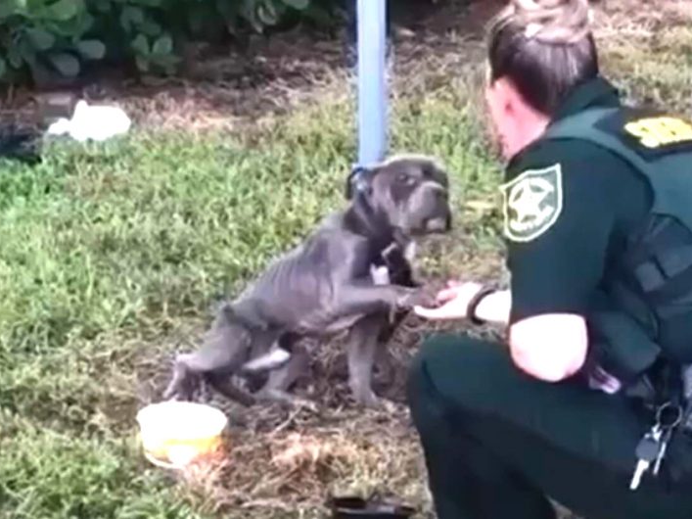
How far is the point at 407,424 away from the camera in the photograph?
16.6ft

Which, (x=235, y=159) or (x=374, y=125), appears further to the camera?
(x=235, y=159)

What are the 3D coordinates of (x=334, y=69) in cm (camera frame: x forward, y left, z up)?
(882, 6, 90)

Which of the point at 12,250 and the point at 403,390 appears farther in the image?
the point at 12,250

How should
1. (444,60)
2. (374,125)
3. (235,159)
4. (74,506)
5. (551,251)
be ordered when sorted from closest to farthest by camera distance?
1. (551,251)
2. (74,506)
3. (374,125)
4. (235,159)
5. (444,60)

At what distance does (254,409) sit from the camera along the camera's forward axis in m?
5.13

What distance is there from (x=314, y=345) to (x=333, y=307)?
0.45 metres

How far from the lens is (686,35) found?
929 cm

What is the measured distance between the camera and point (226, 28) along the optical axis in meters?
9.07

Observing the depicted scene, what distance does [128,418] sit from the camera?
505 centimetres

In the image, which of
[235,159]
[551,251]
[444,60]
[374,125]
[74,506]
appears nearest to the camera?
[551,251]

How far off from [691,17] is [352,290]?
536cm

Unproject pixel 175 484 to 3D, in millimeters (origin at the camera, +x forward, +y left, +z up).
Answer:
(4626, 420, -554)

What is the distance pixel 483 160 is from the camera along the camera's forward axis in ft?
23.7

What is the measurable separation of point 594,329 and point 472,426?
1.23 ft

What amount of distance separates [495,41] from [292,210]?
3.07m

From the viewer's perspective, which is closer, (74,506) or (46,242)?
(74,506)

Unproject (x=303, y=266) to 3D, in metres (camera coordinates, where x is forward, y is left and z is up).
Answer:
(4.96, 0.11, -0.02)

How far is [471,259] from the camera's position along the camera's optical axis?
6199mm

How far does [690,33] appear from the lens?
9349 mm

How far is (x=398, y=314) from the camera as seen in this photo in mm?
5008

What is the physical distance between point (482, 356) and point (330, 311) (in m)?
1.23

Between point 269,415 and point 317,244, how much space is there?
50 cm
